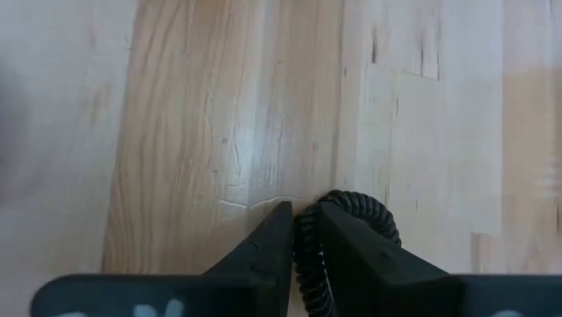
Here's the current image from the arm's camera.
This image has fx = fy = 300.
The picture puts pixel (489, 217) at a depth of 146 mm.
The picture puts pixel (263, 128) at a depth of 110 mm.
Of pixel (392, 82) and pixel (223, 229), the more distant from the viewpoint is pixel (392, 82).
Pixel (489, 217) and pixel (14, 165) sit about 191 mm from each other.
Looking through the camera, pixel (14, 165) is about 84 mm away.
Pixel (167, 228) lies at roughly 97 mm from the camera.
The camera sees pixel (87, 237) at a depth of 89 mm.
distance from pixel (263, 128) to pixel (87, 237) is roughly 66 mm
